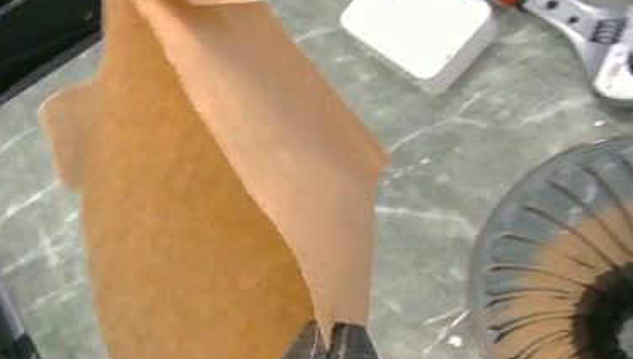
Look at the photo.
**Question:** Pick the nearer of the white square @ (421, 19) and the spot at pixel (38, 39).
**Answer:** spot at pixel (38, 39)

